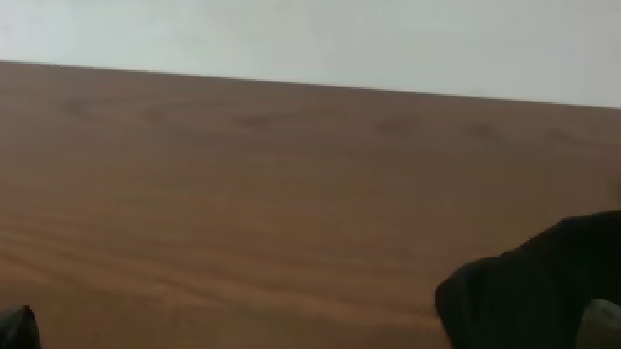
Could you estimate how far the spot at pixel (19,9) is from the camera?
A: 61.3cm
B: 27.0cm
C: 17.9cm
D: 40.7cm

A

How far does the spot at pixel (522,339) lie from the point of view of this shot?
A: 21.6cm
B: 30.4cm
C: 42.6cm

B

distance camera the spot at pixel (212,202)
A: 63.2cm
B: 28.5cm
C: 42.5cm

C

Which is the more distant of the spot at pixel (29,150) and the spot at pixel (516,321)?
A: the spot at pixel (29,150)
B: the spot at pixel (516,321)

A

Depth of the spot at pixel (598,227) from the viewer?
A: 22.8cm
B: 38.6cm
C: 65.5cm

B

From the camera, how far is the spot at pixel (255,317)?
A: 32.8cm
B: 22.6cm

A

